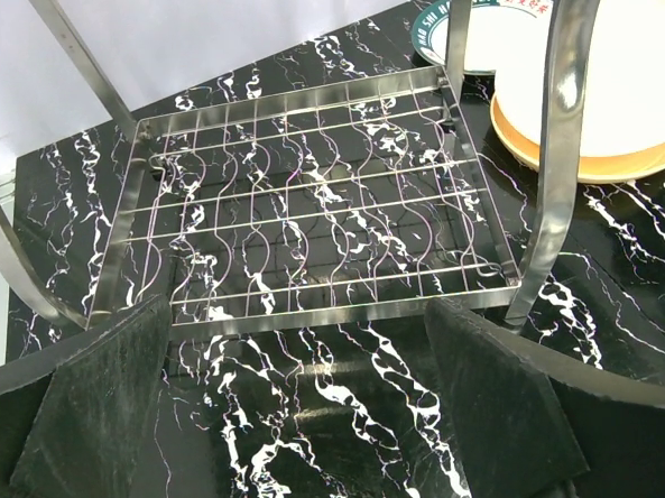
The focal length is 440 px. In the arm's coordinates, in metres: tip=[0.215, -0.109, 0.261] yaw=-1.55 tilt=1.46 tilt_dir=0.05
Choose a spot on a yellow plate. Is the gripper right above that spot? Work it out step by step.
Yellow plate: at (616, 168)
Where the gripper would land: (364, 446)
Error right in the image ≈ 0.263 m
Error up in the image ≈ 0.240 m
Image right, in the arm's axes = (cos(yaw), sin(yaw)) = (cos(-1.55), sin(-1.55)) = (0.021, -1.000)
Image up, in the arm's axes = (-sin(yaw), cos(yaw)) = (1.000, 0.021)
Move = error right * image right + error up * image up = 0.263 * (0.021, -1.000) + 0.240 * (1.000, 0.021) = (0.246, -0.258) m
New position = tip + move = (0.215, -0.109) + (0.246, -0.258) = (0.461, -0.367) m
Length of the move = sqrt(0.246^2 + (-0.258)^2) = 0.356 m
Lined up (within 0.02 m)? 0.356 >= 0.02, so no
